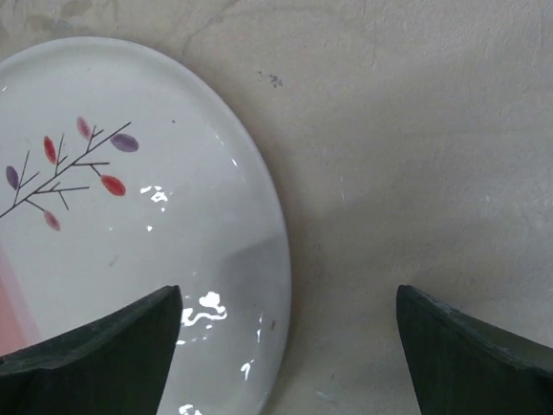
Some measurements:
forward reach from the jaw tips to the plate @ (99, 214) = 4.8 cm
